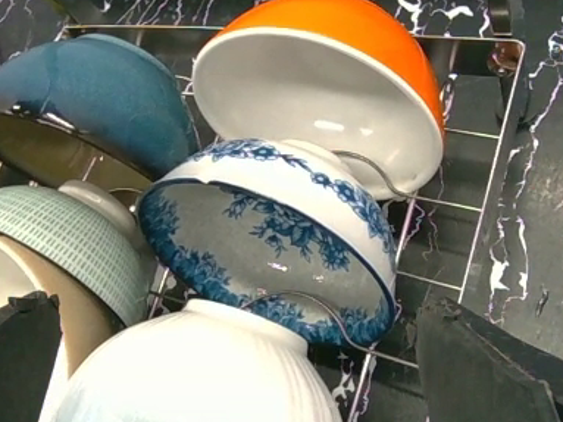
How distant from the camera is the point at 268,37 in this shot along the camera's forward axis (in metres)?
0.267

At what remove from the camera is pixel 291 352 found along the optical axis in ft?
0.785

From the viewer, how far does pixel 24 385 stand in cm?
12.6

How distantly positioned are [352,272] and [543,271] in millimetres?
102

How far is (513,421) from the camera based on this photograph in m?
0.092

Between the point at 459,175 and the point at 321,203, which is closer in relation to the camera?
the point at 321,203

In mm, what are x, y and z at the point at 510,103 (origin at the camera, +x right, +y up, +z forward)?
(110, 51, 309)

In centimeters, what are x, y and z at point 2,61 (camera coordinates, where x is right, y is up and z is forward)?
(-24.1, 12.9, 54.5)

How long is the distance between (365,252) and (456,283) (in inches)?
4.59

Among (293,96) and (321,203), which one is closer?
(321,203)

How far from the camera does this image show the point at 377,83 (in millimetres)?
274

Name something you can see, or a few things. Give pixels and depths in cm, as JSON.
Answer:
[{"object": "white ribbed bowl", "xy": [209, 409], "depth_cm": 21.0}]

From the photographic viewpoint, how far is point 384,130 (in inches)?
11.70

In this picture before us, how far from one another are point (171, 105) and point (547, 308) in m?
0.207

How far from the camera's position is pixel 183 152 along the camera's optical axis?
12.07 inches

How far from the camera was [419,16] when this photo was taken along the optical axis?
0.409 m

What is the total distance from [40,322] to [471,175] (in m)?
0.272

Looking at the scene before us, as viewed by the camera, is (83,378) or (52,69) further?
(52,69)
